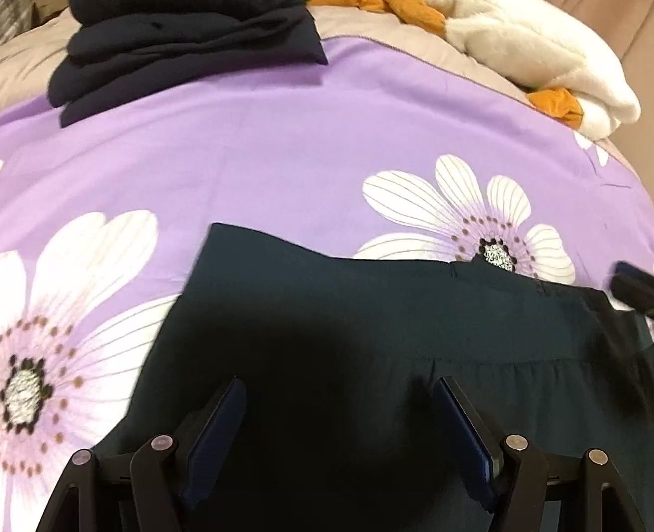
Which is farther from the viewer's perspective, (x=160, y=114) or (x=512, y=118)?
(x=512, y=118)

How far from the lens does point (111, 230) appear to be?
15.9 centimetres

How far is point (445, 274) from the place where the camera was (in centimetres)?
16.9

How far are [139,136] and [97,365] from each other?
184 mm

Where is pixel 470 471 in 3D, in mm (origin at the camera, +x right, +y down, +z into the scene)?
(41, 58, 67)

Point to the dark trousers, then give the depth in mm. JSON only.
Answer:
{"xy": [393, 357], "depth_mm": 136}

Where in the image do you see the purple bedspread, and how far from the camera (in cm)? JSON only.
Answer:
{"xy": [244, 157], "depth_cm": 21.4}

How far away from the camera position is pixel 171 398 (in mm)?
106

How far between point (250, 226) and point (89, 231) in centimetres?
11.1

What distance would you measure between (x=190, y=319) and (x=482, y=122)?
384mm

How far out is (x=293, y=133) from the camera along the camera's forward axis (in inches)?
9.50

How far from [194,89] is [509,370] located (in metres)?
0.341

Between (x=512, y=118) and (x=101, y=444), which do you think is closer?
(x=101, y=444)

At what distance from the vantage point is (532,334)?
0.157 metres

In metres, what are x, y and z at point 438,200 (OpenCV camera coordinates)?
(0.088, -0.054, 0.232)

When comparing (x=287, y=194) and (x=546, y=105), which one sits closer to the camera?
(x=287, y=194)

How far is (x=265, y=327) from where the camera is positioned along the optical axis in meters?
0.132

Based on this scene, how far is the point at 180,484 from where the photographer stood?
0.054 metres

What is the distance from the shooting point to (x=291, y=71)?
26.8cm
